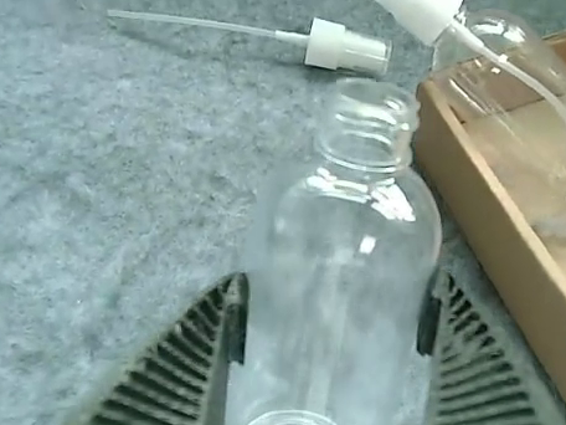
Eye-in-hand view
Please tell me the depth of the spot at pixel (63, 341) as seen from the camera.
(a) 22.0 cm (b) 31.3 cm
(a)
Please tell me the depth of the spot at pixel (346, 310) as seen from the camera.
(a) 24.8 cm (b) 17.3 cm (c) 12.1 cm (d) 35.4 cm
(c)
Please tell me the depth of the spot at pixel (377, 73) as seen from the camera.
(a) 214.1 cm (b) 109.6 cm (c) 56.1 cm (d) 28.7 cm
(d)
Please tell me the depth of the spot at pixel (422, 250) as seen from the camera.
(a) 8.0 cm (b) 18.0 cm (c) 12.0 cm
(c)
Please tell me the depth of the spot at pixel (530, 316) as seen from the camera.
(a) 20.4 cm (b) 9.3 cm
(a)
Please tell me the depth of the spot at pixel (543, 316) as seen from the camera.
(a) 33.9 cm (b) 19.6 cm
(b)
